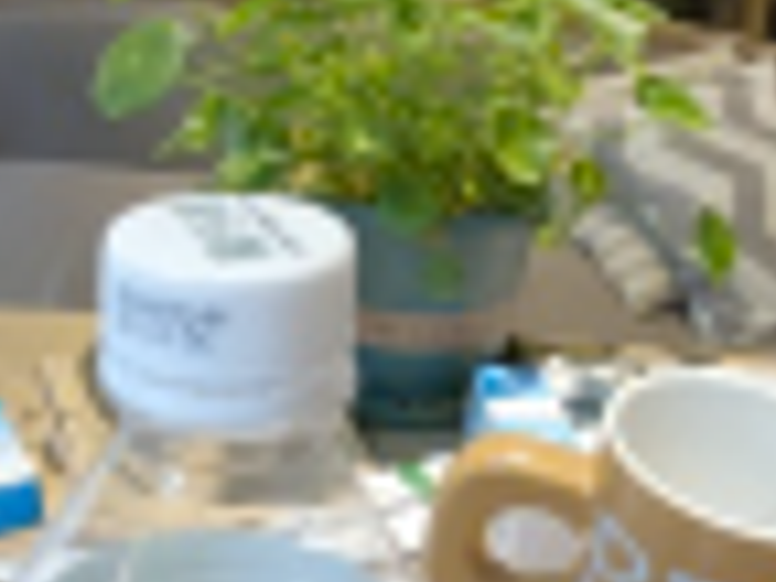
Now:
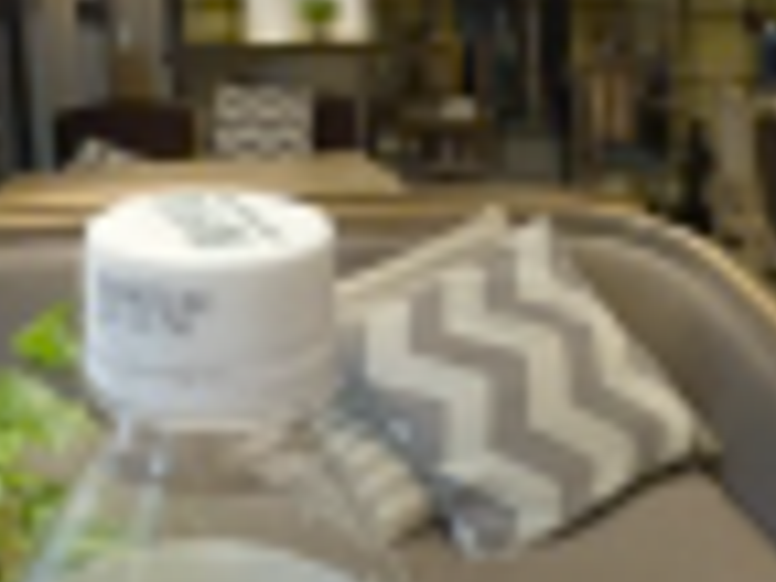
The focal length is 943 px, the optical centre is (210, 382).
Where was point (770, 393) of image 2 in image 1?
out of view
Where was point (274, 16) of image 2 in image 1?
out of view
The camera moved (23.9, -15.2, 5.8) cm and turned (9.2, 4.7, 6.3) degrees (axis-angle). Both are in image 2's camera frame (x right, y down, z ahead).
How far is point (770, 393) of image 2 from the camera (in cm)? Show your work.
Same point in image 1: out of view, so can't triangulate
Estimated depth ~ 106.3 cm
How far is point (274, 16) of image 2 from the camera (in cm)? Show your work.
Same point in image 1: out of view, so can't triangulate
Estimated depth ~ 480.5 cm
